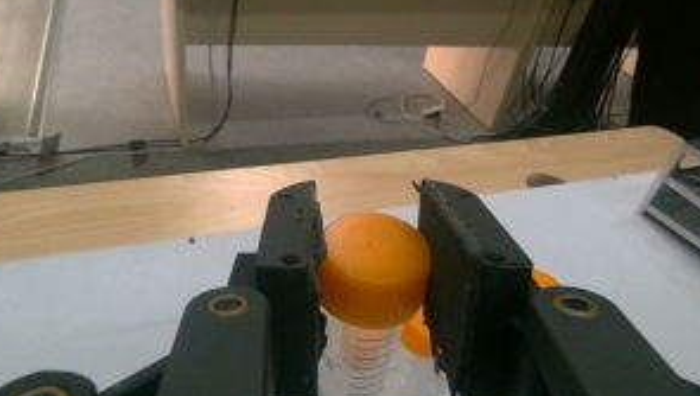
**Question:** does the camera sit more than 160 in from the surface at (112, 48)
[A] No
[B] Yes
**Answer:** A

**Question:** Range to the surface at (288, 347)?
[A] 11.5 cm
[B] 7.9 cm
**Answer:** B

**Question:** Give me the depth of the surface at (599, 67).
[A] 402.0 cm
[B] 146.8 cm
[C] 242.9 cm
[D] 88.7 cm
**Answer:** B

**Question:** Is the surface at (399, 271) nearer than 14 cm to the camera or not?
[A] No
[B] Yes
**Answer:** B

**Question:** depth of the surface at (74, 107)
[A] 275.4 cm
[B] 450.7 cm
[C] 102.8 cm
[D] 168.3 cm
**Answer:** D

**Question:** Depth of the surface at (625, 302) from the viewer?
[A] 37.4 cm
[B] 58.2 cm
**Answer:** A

